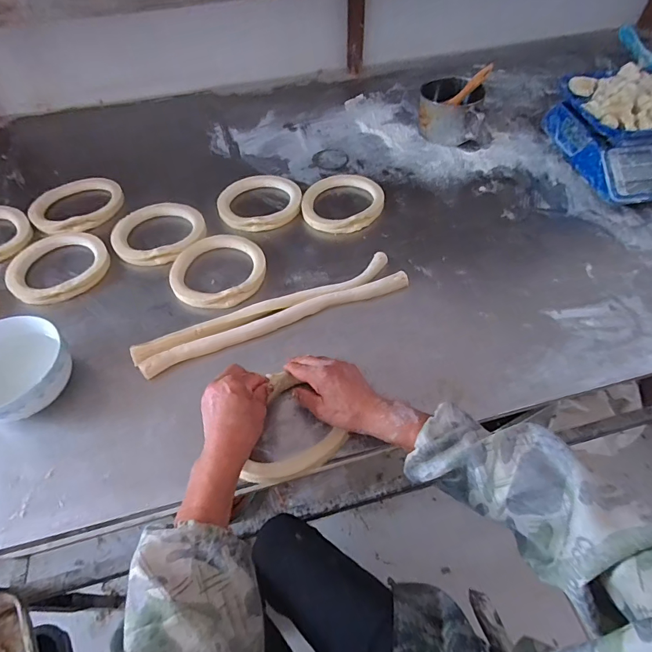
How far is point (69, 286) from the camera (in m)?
0.740
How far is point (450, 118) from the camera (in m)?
0.901
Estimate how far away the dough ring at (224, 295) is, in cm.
72.5
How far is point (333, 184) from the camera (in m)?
0.819
